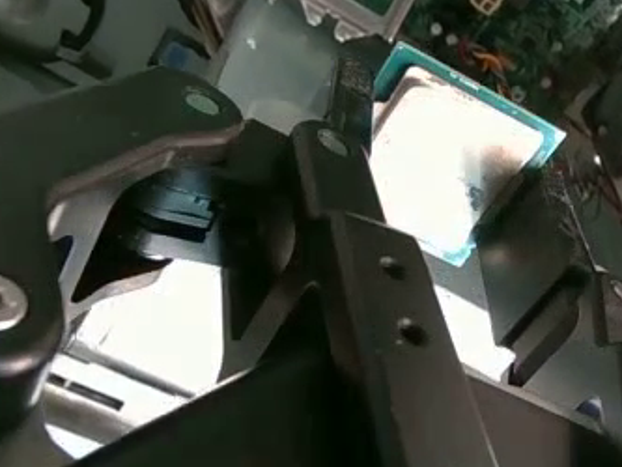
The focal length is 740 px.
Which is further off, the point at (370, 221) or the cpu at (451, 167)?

The cpu at (451, 167)

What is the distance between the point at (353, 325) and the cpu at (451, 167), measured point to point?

7.5 cm

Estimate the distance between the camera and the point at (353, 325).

7.9 cm

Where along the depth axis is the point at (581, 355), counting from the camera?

11.0 cm

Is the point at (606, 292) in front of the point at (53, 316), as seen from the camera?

No

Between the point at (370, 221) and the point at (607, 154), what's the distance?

17.1 cm

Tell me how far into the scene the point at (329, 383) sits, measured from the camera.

8.0 cm

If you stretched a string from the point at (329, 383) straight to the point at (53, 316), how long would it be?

2.9 cm

